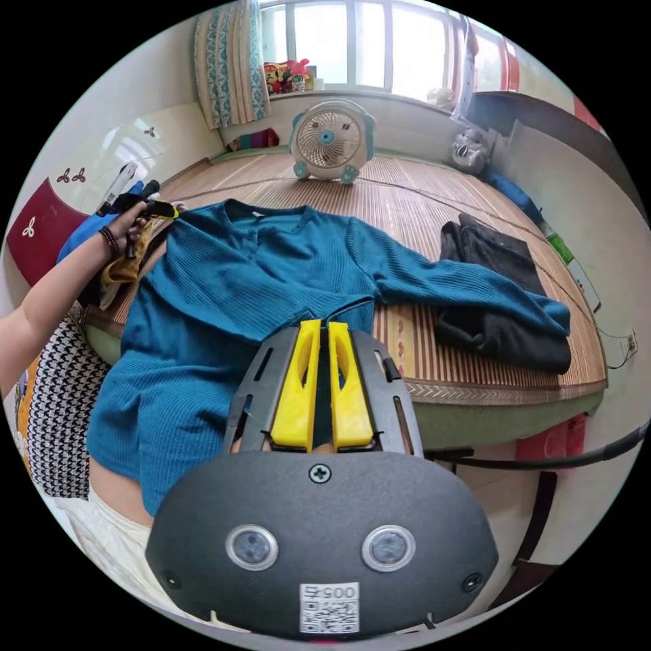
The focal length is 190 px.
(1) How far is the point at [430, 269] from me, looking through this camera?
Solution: 11.3 inches
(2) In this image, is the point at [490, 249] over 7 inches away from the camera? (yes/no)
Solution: yes
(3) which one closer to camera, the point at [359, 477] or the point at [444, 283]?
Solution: the point at [359, 477]
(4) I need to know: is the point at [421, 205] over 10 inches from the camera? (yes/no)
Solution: yes
